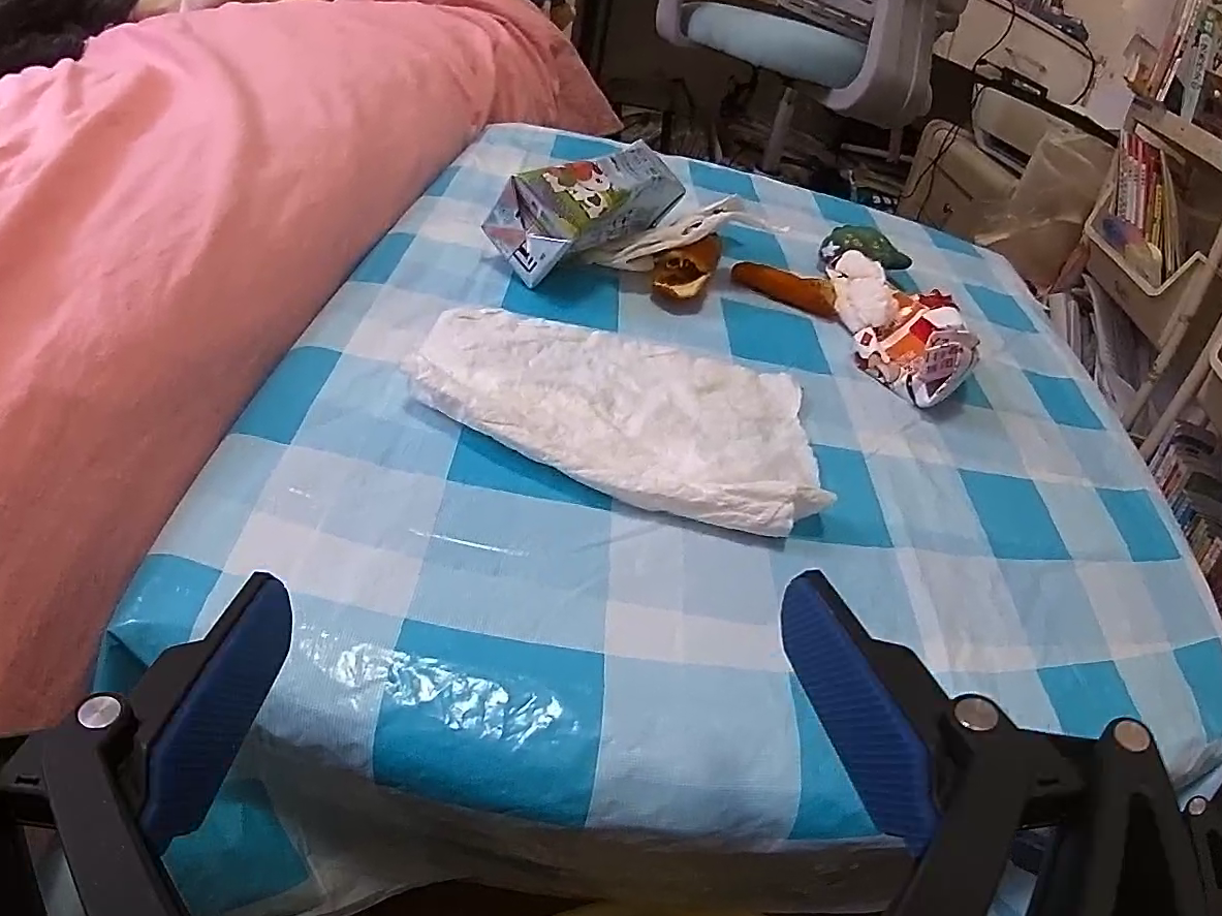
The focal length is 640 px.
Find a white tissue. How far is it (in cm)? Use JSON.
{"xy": [666, 429], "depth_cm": 24.8}
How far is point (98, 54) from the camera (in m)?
0.573
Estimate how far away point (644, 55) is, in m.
1.640
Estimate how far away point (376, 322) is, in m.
0.277
